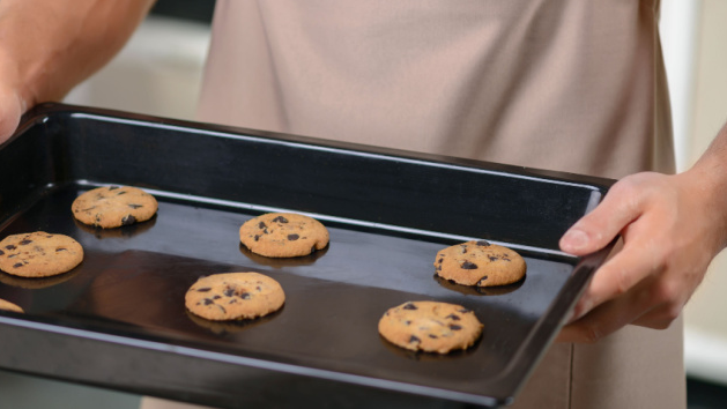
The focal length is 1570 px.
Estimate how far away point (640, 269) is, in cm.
96.4
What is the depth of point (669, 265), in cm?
98.9
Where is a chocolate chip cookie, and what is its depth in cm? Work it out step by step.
Pixel: (430, 326)
Edge pixels: (378, 324), (482, 329)
Size in the image = √((482 - 378)² + (329 - 324)²) = 104 px
Physical size ≈ 6.5 cm
Depth = focal length × physical size / size in the image = 1570 × 6.5 / 104 = 98.1 cm
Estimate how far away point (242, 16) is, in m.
1.30
